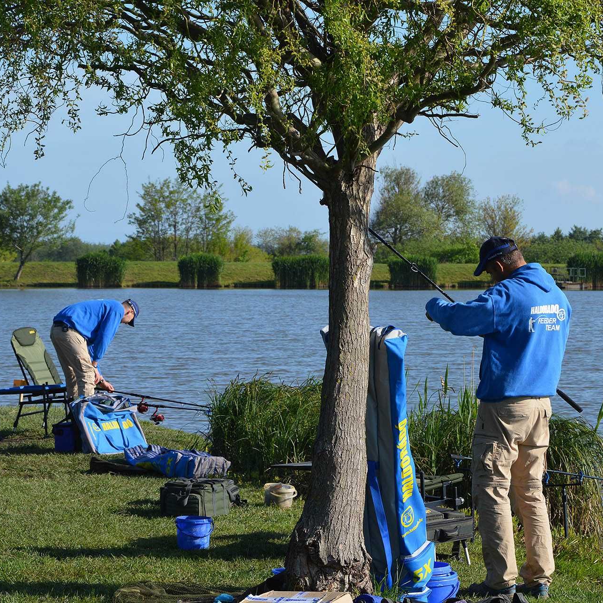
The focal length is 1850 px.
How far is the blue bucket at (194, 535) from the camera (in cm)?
1196.1
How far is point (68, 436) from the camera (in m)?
18.969
